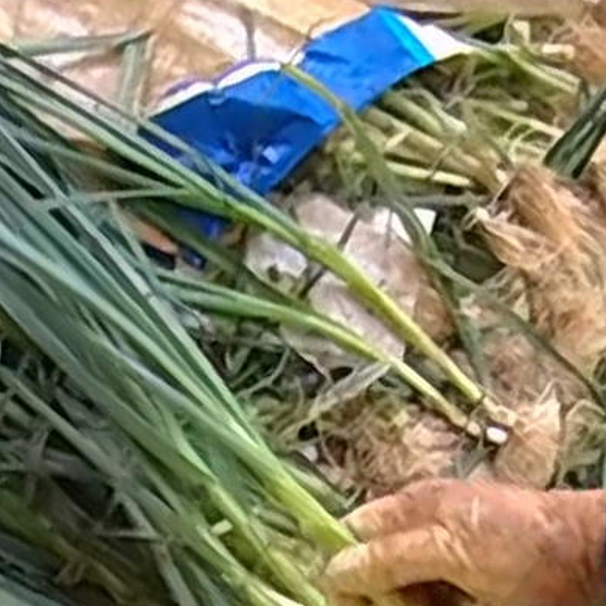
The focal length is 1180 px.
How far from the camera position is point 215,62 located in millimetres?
863

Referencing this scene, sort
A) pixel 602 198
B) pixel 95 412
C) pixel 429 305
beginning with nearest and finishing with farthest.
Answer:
1. pixel 95 412
2. pixel 429 305
3. pixel 602 198

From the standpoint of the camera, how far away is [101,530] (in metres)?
0.714

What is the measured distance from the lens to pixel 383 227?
0.820m

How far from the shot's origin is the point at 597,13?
1061mm

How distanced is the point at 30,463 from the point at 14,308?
0.098 metres

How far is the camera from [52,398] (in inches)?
29.14

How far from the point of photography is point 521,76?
3.333 feet

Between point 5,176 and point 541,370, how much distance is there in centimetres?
40.8

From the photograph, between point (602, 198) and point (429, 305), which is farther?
point (602, 198)

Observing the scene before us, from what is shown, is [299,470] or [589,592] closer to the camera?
[589,592]

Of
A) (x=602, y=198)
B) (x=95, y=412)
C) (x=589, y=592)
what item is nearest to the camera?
(x=589, y=592)

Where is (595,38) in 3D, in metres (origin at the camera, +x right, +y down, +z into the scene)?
(0.258, -0.233, 1.043)

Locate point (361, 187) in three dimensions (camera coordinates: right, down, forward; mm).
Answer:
(41, -80, 821)

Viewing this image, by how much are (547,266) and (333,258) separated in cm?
18.8

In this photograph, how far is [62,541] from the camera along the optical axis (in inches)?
27.92

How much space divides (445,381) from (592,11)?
0.434 m

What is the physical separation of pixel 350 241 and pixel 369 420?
0.126m

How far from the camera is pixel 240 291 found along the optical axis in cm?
79.2

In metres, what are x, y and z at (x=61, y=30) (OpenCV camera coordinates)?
(-0.181, -0.205, 0.896)

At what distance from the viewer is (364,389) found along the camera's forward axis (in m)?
0.780

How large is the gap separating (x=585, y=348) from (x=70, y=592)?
16.99 inches

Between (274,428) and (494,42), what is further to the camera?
(494,42)
